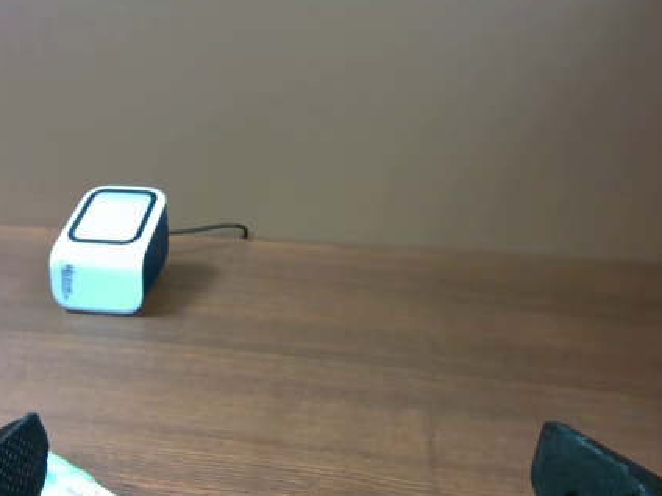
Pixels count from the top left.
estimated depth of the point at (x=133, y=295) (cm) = 45.1
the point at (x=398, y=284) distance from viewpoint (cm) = 54.8
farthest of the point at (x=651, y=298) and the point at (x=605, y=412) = point at (x=651, y=298)
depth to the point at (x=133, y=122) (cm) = 58.1
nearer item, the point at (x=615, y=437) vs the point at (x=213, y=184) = point at (x=615, y=437)
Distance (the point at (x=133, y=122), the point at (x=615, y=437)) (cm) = 55.7
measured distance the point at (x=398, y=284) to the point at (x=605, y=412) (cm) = 22.4
